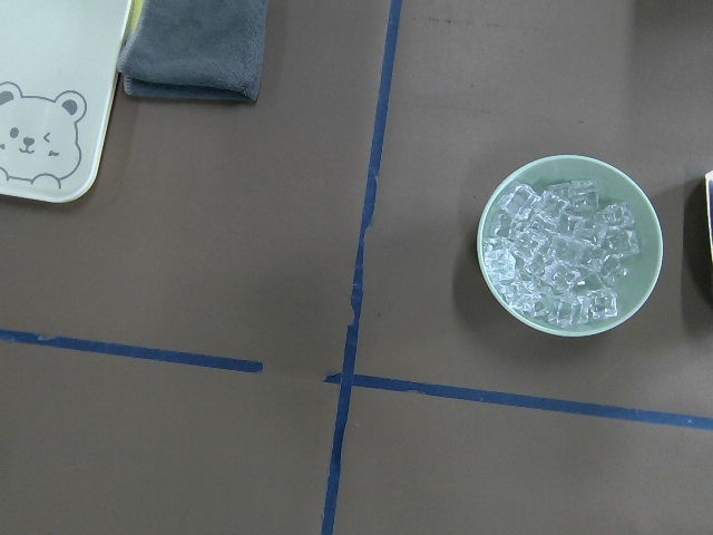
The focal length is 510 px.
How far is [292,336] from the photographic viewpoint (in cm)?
44.0

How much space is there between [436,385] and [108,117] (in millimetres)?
373

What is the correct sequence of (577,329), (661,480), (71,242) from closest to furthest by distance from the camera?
(577,329) → (661,480) → (71,242)

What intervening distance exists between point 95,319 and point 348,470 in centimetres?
25.3

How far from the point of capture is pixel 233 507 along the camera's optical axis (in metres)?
0.428

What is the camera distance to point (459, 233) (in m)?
0.442

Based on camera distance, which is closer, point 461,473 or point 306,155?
point 461,473

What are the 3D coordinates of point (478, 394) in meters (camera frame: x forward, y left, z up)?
(0.429, -0.100, -0.107)

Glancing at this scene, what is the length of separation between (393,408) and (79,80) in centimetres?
40.4

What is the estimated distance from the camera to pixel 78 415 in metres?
0.440

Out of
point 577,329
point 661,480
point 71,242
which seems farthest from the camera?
point 71,242

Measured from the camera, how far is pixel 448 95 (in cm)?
45.4

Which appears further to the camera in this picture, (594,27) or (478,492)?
(594,27)

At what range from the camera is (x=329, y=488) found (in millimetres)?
427

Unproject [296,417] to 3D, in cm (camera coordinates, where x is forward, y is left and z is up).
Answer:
(43.3, 5.1, -12.7)

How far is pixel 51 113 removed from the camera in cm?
46.4

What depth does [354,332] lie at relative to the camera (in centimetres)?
43.8

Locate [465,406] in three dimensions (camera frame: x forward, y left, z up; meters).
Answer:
(0.429, -0.089, -0.117)

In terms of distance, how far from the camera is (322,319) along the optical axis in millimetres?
440

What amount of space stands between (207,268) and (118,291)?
0.081 meters

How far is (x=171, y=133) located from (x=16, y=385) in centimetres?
25.7

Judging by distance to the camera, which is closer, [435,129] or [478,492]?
[478,492]

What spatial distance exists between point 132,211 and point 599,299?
15.60 inches
